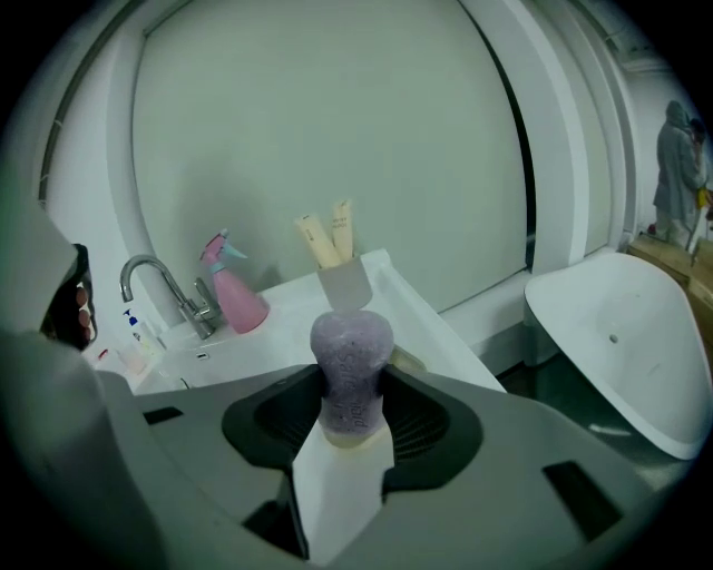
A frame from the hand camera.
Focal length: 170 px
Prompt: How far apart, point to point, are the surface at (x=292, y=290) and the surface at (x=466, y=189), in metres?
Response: 0.67 m

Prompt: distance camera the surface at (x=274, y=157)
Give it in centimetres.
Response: 43 cm

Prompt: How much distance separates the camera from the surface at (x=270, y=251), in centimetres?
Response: 52 cm

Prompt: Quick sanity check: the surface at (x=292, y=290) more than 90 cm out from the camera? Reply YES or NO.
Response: NO

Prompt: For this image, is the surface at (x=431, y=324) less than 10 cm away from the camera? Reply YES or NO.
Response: NO

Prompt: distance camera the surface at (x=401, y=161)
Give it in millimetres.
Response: 465 mm

